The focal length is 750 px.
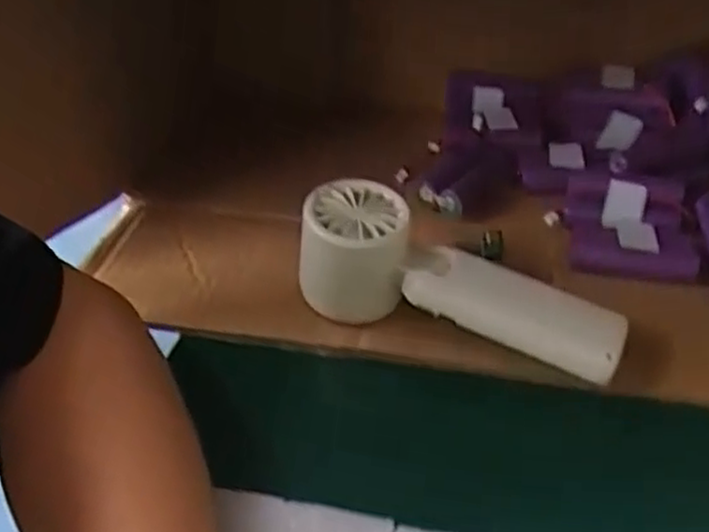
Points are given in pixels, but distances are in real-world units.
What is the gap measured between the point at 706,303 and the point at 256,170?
12.11 inches

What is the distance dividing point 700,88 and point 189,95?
332 mm

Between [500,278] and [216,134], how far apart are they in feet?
0.852

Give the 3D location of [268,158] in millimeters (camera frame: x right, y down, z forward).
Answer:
(-61, -76, 529)

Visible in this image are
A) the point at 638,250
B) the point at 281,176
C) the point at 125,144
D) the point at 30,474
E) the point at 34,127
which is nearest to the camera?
the point at 30,474

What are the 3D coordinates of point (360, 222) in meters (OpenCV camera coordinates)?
(0.003, -0.022, 0.371)

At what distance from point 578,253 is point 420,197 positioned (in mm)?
104

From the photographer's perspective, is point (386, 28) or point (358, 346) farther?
point (386, 28)

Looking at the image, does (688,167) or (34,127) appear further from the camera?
(34,127)

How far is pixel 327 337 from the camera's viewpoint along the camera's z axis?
388 millimetres

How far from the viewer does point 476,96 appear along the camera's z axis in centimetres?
55.9

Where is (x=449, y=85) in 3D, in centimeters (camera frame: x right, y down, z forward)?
(7.3, -13.9, 57.9)

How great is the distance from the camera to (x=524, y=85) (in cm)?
49.5

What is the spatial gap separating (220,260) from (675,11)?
0.267 metres

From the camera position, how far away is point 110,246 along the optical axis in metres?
0.472

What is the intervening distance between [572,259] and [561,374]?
0.090m

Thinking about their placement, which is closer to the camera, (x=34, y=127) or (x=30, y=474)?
(x=30, y=474)

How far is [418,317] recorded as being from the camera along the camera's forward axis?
0.372 m

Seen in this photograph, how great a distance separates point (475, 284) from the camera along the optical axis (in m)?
0.362

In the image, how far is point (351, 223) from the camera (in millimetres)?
371

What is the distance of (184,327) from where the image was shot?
0.400 m

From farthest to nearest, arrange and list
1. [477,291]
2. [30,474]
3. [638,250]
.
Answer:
[638,250], [477,291], [30,474]

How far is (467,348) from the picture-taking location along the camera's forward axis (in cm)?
36.8
